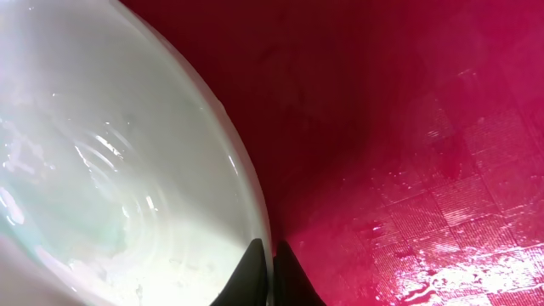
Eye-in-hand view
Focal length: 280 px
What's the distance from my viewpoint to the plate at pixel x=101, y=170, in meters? 0.112
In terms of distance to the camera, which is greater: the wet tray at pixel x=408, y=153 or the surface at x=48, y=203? surface at x=48, y=203
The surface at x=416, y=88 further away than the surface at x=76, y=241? No.
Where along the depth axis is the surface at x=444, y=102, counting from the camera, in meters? 0.070
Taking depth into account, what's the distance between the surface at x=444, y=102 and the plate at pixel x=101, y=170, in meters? 0.123
